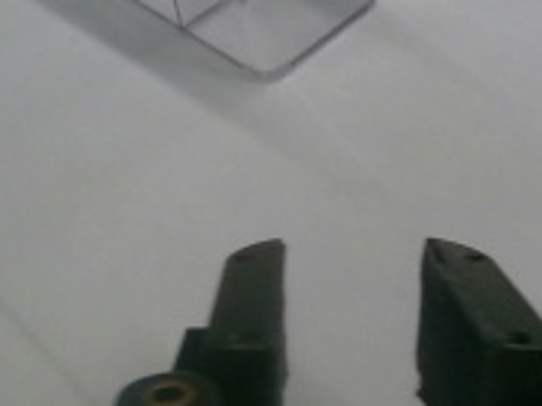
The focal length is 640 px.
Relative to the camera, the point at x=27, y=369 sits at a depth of 0.161 metres.
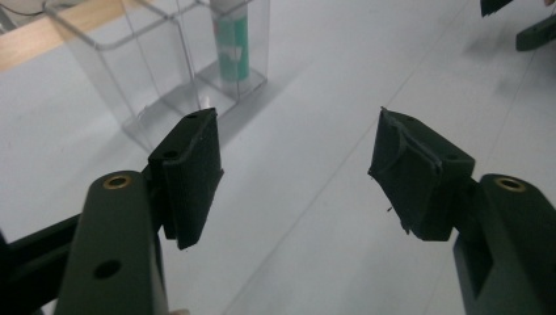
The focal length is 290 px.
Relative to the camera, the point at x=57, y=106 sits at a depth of 0.245 metres.
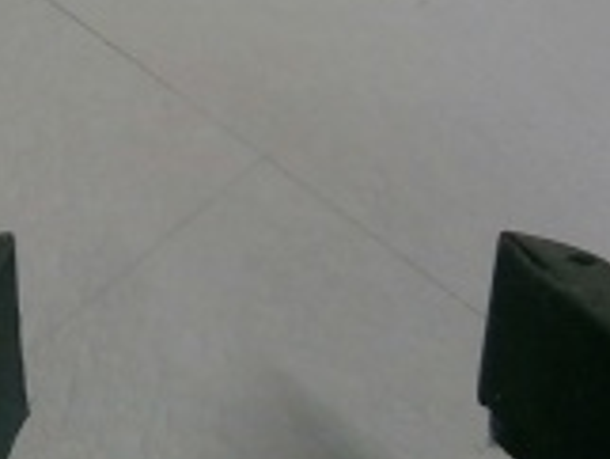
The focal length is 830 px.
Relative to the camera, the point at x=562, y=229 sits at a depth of 0.170 metres.
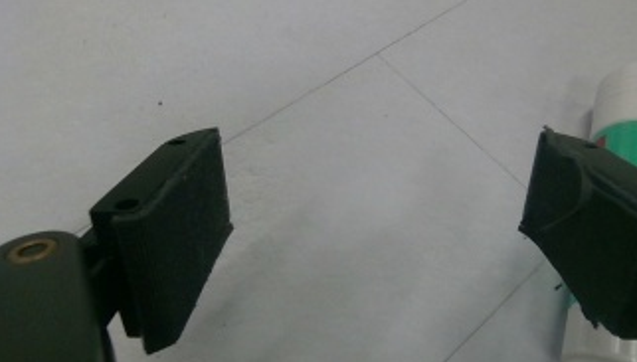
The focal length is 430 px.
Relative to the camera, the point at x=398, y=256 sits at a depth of 0.124 metres.
